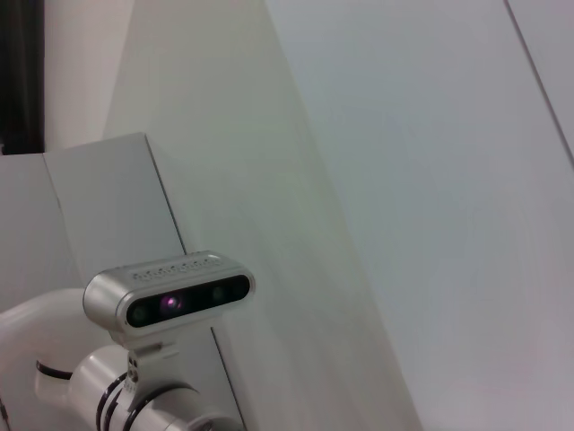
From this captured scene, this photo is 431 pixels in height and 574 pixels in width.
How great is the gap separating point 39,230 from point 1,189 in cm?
17.8

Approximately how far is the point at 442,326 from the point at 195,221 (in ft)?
3.55

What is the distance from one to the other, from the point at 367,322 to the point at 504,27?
2.033 feet

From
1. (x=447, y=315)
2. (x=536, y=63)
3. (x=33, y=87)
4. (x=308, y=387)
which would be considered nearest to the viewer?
(x=536, y=63)

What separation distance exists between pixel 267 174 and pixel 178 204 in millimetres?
637

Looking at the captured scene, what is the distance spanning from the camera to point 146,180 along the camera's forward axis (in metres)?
1.86

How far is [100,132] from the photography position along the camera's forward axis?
7.451 ft

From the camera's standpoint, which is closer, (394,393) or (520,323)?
(520,323)

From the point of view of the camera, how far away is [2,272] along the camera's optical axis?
66.30 inches

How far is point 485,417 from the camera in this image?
2.226ft

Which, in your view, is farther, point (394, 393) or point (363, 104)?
point (394, 393)

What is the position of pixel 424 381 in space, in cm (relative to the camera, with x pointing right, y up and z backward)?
(18.6, -23.3, -77.5)

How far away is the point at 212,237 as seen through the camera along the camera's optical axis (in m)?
1.58

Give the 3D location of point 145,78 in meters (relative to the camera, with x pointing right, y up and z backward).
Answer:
(-0.458, 0.431, -1.702)

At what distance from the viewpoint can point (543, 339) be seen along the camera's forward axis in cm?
56.2

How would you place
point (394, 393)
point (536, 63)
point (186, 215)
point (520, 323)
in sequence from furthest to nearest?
point (186, 215) → point (394, 393) → point (520, 323) → point (536, 63)

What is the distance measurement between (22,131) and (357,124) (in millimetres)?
3321

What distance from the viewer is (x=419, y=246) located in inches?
27.48

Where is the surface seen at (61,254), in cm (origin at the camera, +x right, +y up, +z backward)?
(-73.6, -11.9, -174.2)

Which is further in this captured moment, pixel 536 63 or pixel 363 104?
pixel 363 104

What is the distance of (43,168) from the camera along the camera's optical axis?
1.79m

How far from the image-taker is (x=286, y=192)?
1156 mm

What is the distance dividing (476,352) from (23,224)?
4.992 ft
